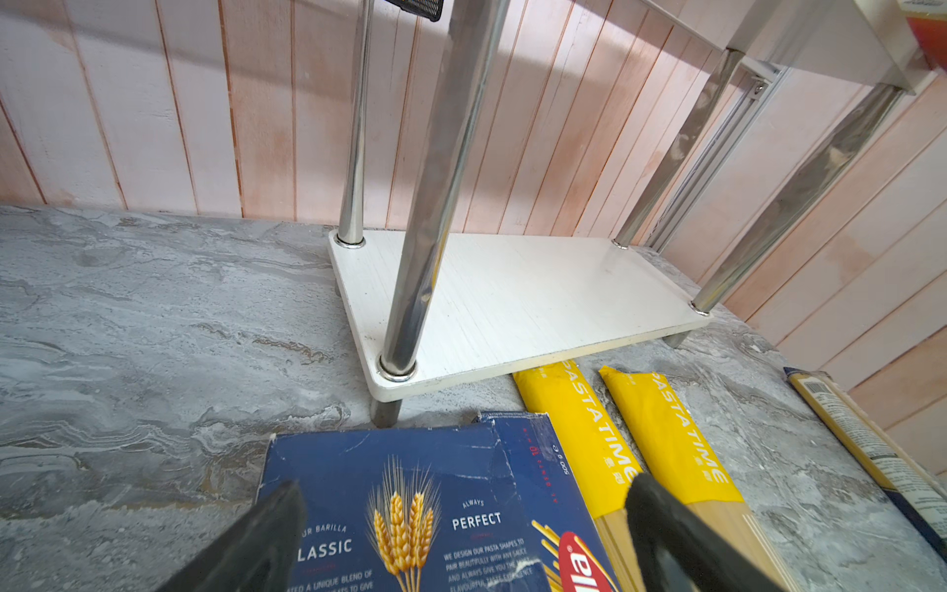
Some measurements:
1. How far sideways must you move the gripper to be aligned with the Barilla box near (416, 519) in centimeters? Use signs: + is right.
-2.6
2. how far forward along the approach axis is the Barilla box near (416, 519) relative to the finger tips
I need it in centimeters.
4.2
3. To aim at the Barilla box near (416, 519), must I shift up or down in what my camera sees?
down
